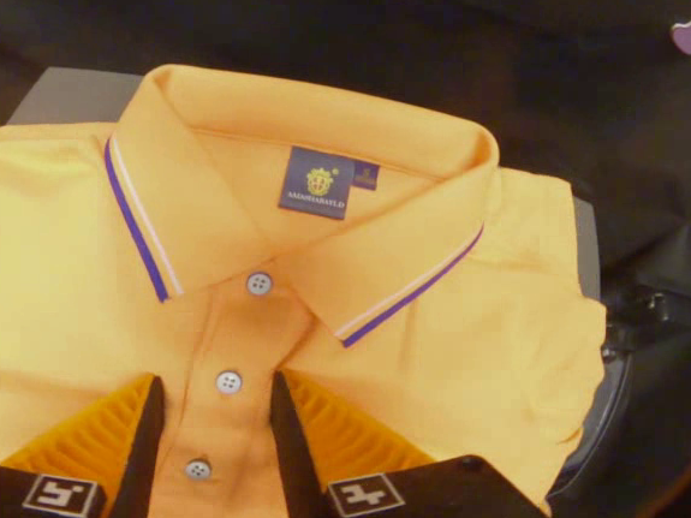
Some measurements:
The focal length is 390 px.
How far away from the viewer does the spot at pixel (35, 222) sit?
Approximately 16.0cm.
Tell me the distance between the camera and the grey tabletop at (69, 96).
Approximately 18.8cm.
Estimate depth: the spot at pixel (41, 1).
Approximately 34.2cm.
